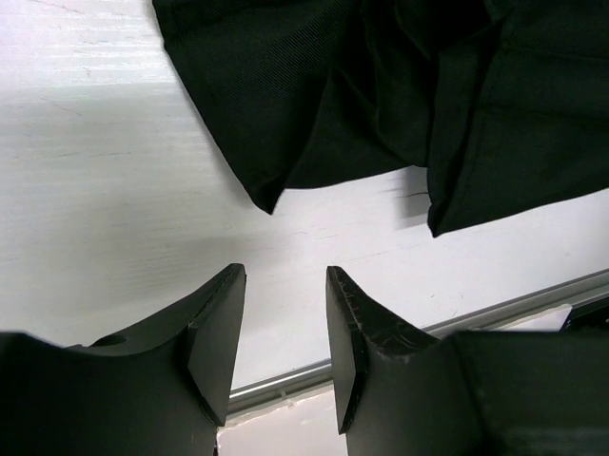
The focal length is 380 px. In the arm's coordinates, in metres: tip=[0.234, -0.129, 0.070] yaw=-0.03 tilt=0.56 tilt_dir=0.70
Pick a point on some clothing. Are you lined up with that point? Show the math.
Clothing: at (314, 92)
Where the gripper would land: (240, 212)
Error right in the picture ≈ 0.035 m
Error up in the picture ≈ 0.059 m
Picture right, in the arm's axes = (cos(yaw), sin(yaw)) = (cos(-0.03), sin(-0.03)) = (1.000, -0.030)
Picture up, in the arm's axes = (-sin(yaw), cos(yaw)) = (0.030, 1.000)
Move = error right * picture right + error up * picture up = 0.035 * (1.000, -0.030) + 0.059 * (0.030, 1.000) = (0.037, 0.058) m
Goal = tip + move = (0.234, -0.129) + (0.037, 0.058) = (0.271, -0.071) m
Distance to move = sqrt(0.037^2 + 0.058^2) = 0.069 m
Lined up (within 0.02 m)? 0.069 >= 0.02, so no
